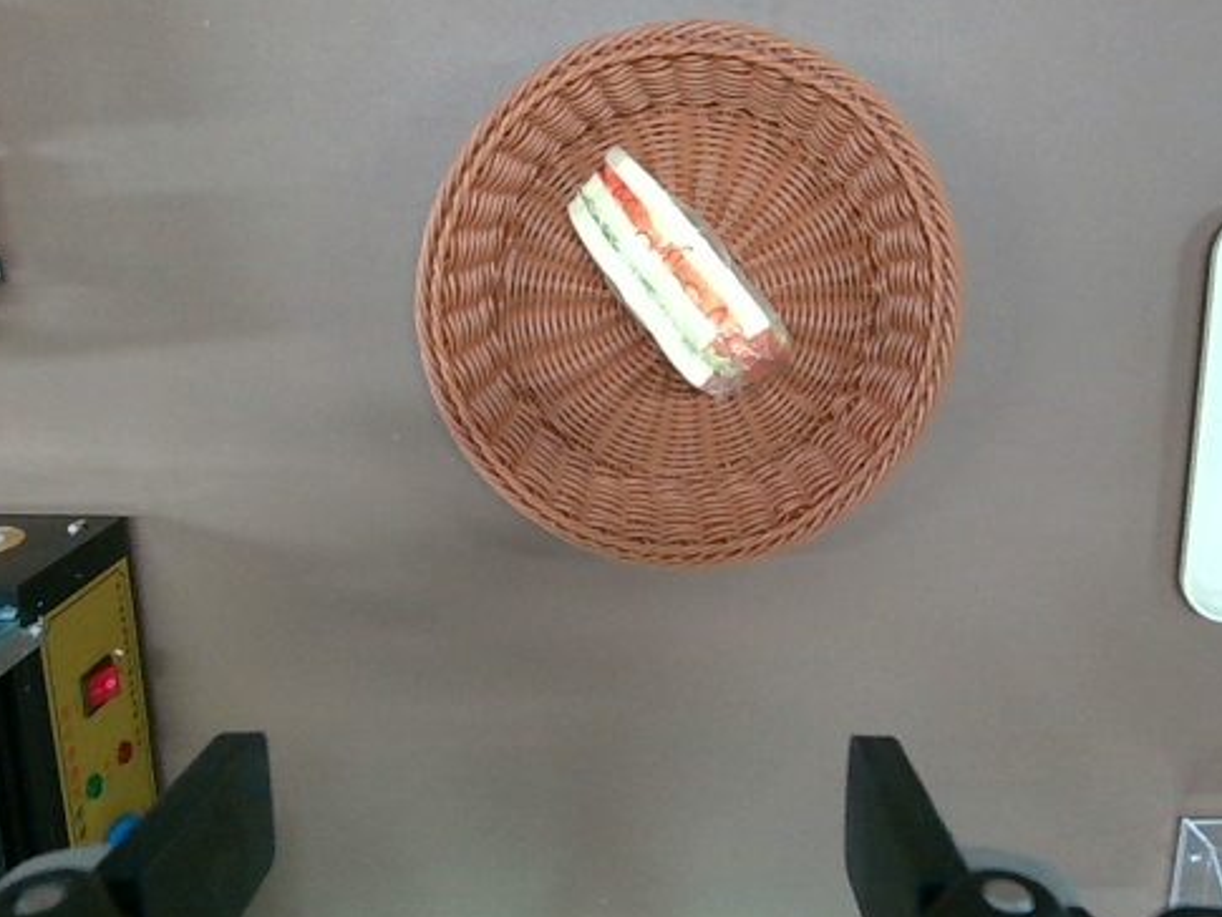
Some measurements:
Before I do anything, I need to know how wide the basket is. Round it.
approximately 29 cm
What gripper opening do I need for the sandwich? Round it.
approximately 5 cm
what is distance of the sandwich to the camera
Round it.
approximately 48 cm
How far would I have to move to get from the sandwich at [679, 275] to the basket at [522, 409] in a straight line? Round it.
approximately 15 cm
